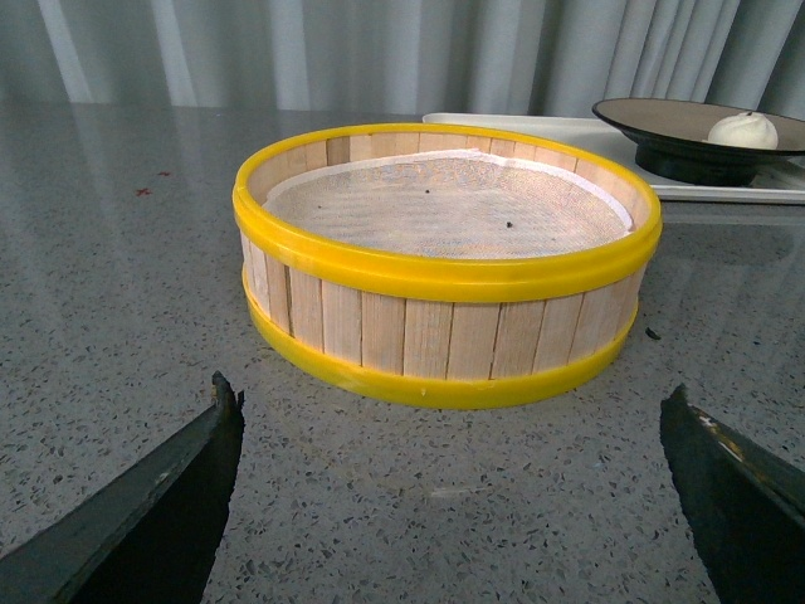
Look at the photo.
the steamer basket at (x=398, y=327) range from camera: 19 centimeters
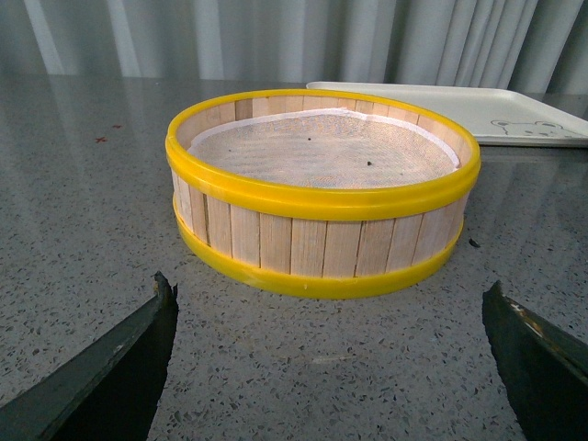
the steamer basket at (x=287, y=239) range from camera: 19 centimeters
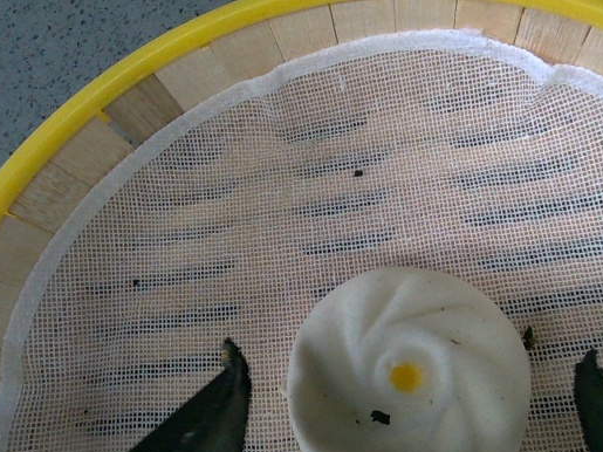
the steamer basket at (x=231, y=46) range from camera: 13 centimeters
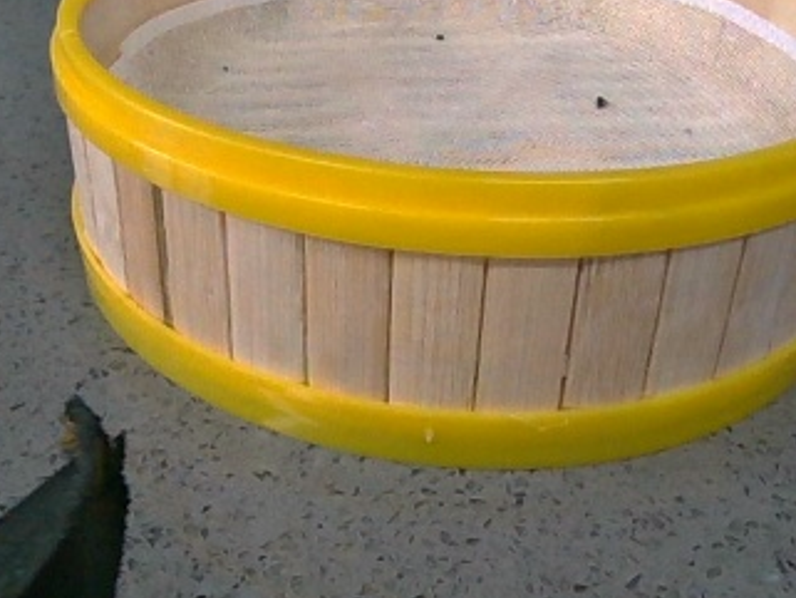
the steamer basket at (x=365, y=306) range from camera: 19 centimeters
